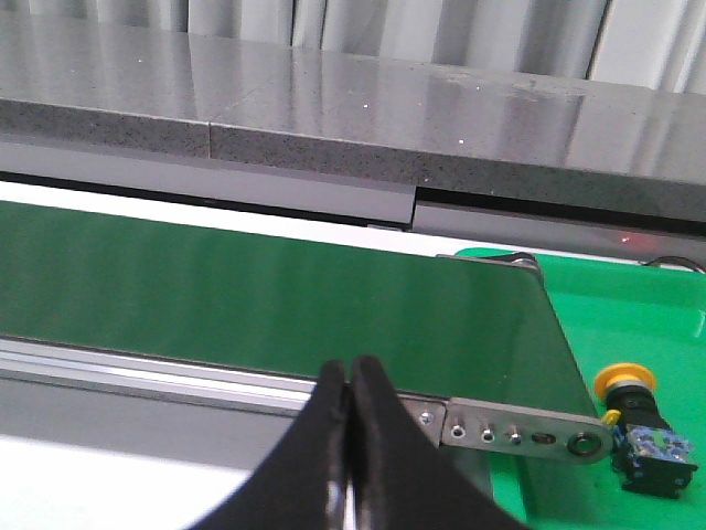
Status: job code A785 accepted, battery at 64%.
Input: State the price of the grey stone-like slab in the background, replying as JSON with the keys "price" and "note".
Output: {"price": null, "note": "The price can't be told from the photo"}
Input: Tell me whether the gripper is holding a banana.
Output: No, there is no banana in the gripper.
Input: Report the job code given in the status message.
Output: Job code A785
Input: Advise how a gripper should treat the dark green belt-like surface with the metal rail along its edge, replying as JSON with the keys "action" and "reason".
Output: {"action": "Avoid pressing or scraping the gripper tips against the surface", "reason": "Hard contact could mark the surface or knock the gripper against the metal rail"}
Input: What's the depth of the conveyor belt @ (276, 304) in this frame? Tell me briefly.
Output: Looks like 12.6 inches.
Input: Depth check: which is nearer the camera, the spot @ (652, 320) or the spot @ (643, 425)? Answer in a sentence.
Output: The spot @ (643, 425) is in front.
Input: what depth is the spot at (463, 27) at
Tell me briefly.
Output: Roughly 36.8 inches.
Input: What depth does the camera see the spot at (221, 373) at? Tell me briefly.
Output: 10.6 inches, roughly.
